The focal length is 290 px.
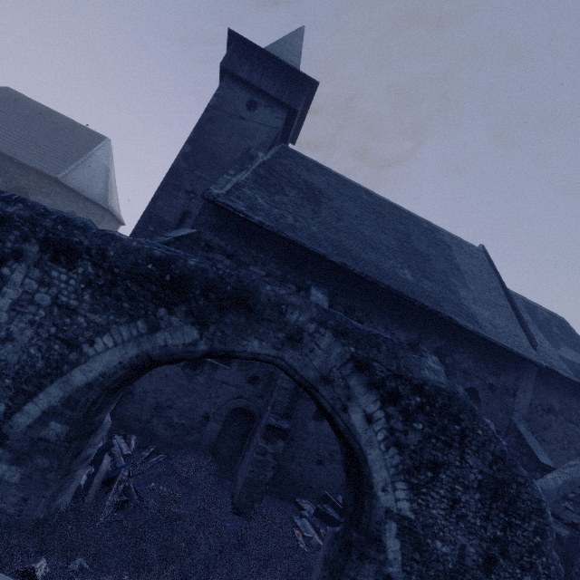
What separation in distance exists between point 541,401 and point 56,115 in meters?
30.6

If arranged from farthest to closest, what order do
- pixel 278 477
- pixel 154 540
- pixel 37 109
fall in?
pixel 37 109 > pixel 278 477 > pixel 154 540

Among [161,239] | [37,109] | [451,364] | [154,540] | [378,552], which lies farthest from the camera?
[37,109]

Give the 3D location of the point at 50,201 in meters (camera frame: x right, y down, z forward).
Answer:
(-13.16, -4.85, 15.92)

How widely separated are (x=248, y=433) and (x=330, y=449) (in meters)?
2.59

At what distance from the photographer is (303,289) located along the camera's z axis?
9.45 meters

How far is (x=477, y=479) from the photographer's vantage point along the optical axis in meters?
4.85

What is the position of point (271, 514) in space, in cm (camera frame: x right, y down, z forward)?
(-44, 533, 689)

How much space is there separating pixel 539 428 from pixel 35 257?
16.0 metres

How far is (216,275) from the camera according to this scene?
4.93m

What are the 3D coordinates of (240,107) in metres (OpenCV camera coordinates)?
(-2.14, -7.92, 12.58)

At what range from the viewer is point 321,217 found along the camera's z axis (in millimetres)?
11172

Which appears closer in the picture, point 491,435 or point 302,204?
point 491,435

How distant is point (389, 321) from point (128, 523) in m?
8.49

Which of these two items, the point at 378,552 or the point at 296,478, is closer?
the point at 378,552

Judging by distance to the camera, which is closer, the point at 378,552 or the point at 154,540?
the point at 378,552

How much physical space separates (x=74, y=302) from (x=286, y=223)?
677 cm

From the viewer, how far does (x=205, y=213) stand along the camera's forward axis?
9109 mm

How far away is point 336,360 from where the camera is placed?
4.84 meters

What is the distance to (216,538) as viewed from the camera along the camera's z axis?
530 centimetres

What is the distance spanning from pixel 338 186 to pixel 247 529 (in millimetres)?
13146

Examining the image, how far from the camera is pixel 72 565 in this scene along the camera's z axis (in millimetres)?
3721

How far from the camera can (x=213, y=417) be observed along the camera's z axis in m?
8.37
